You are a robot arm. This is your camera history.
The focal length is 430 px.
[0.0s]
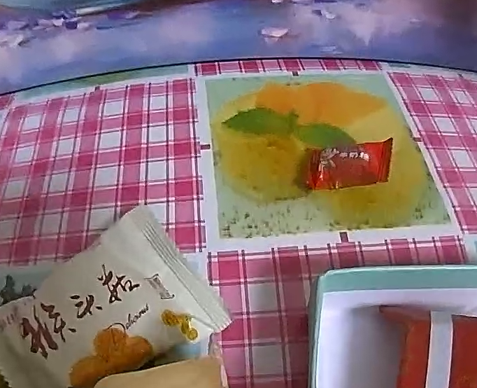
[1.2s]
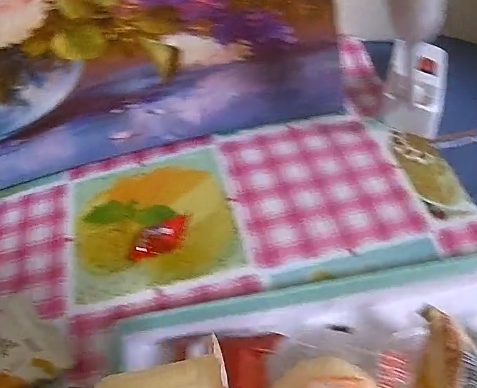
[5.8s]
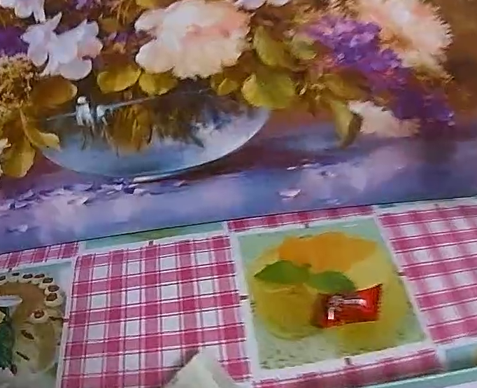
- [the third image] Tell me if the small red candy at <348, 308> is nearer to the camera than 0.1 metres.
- no
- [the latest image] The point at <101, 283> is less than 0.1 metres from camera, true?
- no
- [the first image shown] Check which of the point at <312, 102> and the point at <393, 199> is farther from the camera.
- the point at <312, 102>
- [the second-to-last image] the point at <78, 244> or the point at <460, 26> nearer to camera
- the point at <78, 244>
